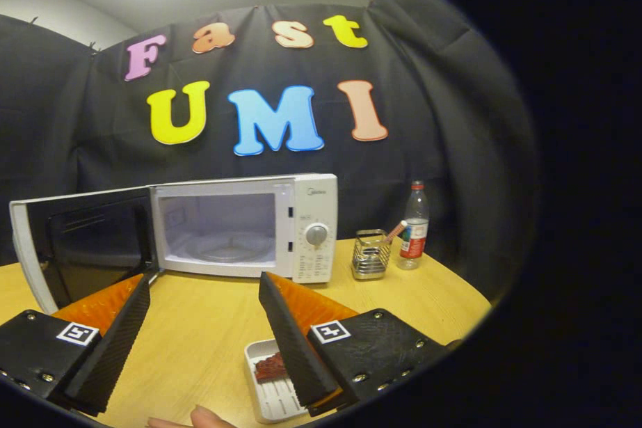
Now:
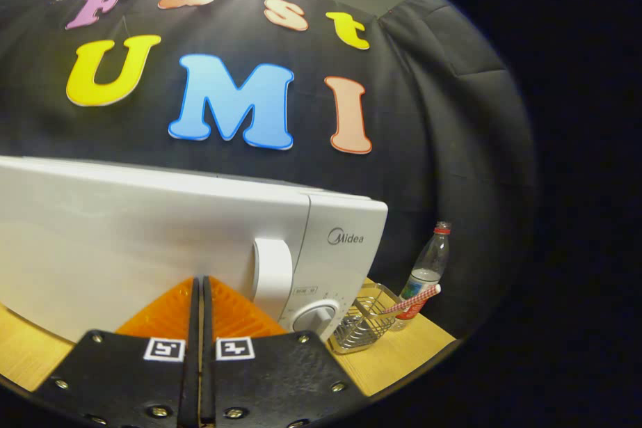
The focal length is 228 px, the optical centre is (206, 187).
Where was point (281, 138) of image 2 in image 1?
[314, 141]
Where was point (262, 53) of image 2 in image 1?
[285, 77]
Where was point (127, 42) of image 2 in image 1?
[185, 90]
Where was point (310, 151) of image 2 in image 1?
[338, 146]
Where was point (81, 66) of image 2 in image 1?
[156, 113]
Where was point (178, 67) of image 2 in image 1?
[228, 104]
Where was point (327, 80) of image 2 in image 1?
[340, 86]
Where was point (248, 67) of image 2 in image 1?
[278, 92]
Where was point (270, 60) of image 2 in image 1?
[293, 81]
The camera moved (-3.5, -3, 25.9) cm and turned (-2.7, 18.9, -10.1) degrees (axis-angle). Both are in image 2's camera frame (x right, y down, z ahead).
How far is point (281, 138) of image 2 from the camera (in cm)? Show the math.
Match in image 1: (314, 141)
Lens distortion: too large to triangulate
Depth ≈ 56.1 cm
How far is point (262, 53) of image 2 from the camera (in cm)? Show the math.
Match in image 1: (285, 77)
Lens distortion: too large to triangulate
Depth ≈ 56.6 cm
